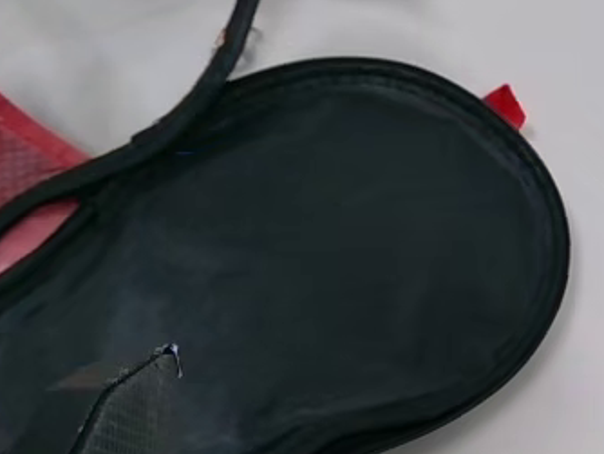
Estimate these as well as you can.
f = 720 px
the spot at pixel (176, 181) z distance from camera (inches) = 11
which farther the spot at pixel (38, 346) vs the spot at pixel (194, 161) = spot at pixel (194, 161)
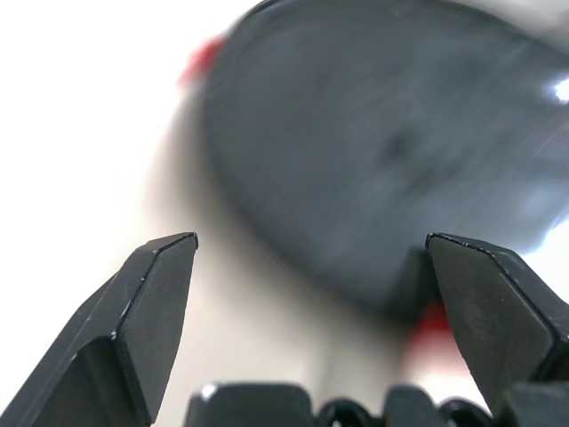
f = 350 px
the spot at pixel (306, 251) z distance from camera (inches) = 5
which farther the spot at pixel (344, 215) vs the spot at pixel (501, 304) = spot at pixel (344, 215)
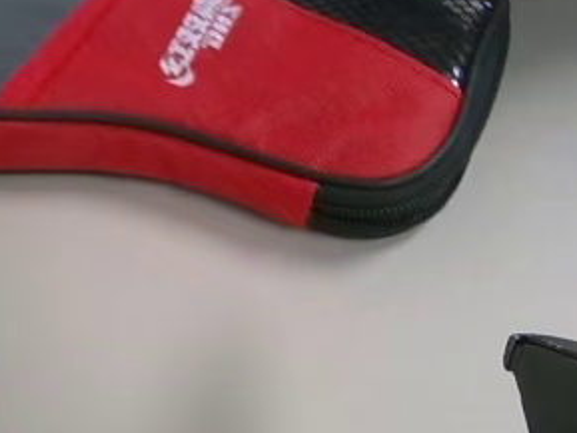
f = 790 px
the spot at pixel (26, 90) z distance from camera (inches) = 9
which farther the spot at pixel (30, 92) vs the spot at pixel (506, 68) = spot at pixel (506, 68)
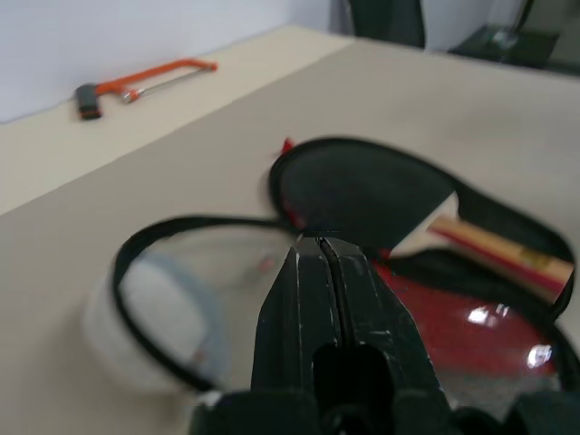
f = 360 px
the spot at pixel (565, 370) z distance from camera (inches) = 8
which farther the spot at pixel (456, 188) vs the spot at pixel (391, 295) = spot at pixel (456, 188)
